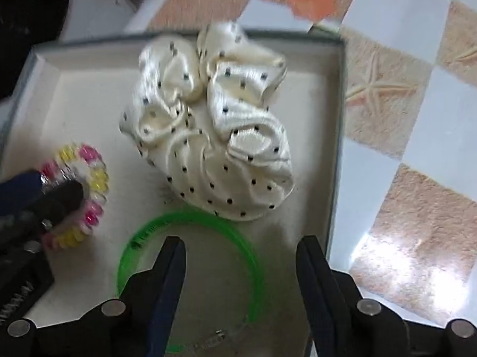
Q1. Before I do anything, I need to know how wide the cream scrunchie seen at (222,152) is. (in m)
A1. ~0.072 m

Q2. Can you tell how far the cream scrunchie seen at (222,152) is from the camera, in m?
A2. ~0.152 m

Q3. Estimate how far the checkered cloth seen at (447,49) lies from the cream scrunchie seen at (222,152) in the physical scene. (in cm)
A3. ~15.2 cm

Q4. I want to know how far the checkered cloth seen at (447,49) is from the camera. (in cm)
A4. ~16.5 cm

